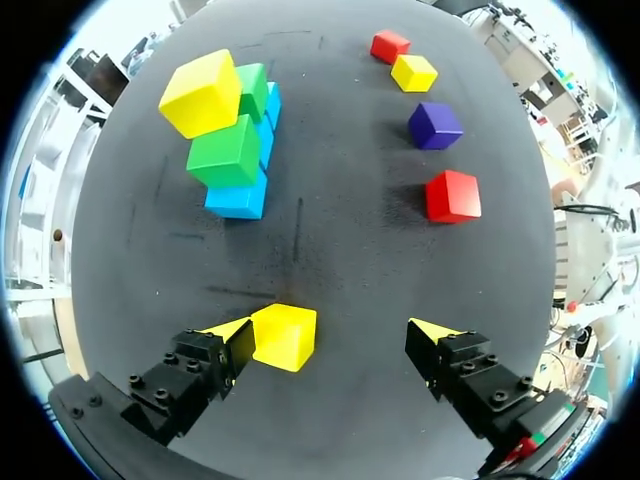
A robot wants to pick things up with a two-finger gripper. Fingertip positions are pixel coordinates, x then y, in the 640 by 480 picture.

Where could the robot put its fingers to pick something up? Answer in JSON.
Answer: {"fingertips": [[428, 243], [457, 167]]}

